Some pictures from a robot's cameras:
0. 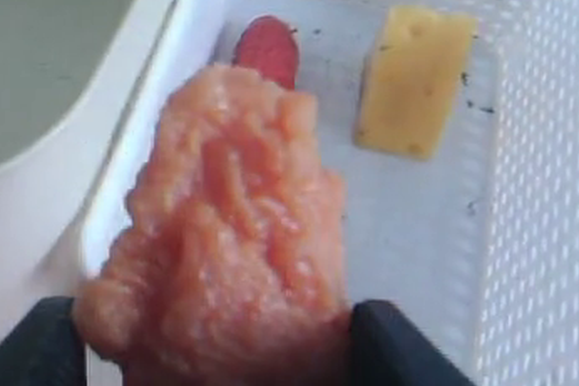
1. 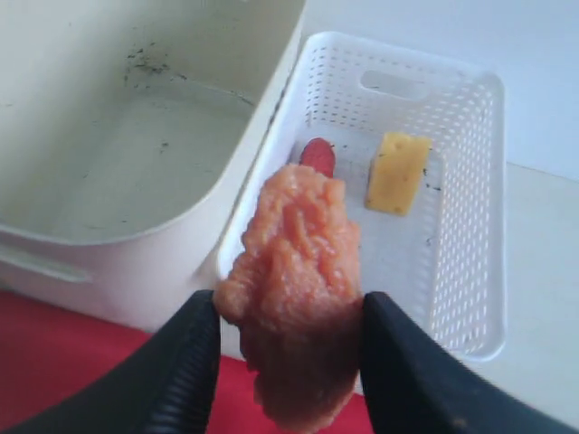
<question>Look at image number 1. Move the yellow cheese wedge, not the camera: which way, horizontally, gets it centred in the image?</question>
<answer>left</answer>
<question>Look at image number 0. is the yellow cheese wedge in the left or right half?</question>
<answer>right</answer>
